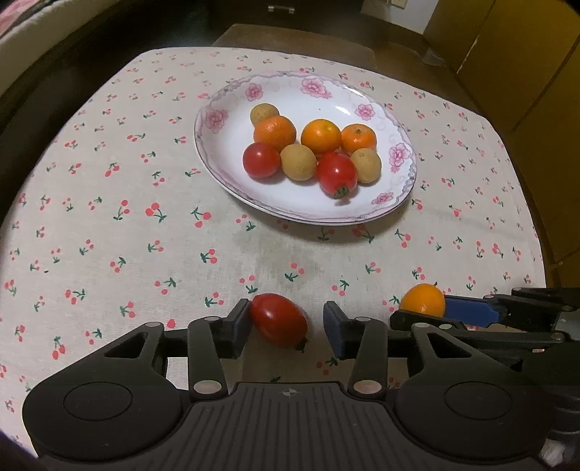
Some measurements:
[request] Which way, right or left, should the cherry-print cloth near column 119, row 234 be shifted to be centred horizontally in the image?
[reply] right
[request] Okay, so there's the red tomato near column 276, row 317. Is the white flowered plate near column 303, row 97 farther from the camera than that, or closer?
[reply] farther
[request] For the white flowered plate near column 303, row 97, the stationary target, which direction must the cherry-print cloth near column 119, row 234 be moved horizontally in the image?
[reply] right
[request] Which direction, right or left, gets the red tomato near column 276, row 317 over to the cherry-print cloth near column 119, row 234?
[reply] left
[request] Is the width of the red tomato near column 276, row 317 smaller than 0.05 metres?
[reply] yes
